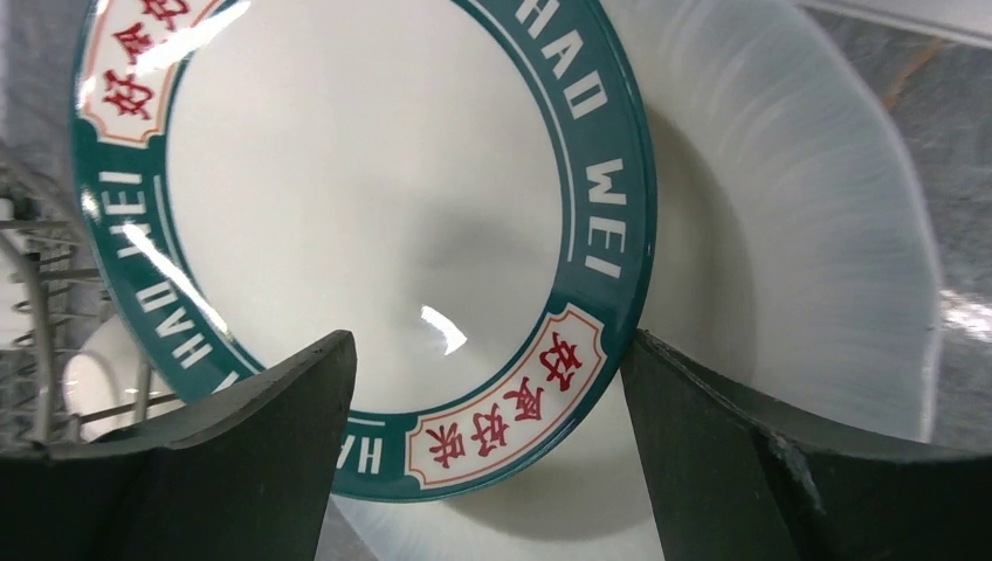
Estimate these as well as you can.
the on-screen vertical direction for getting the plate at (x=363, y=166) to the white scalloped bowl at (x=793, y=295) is down
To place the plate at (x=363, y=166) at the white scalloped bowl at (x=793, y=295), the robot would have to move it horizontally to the right in the image.
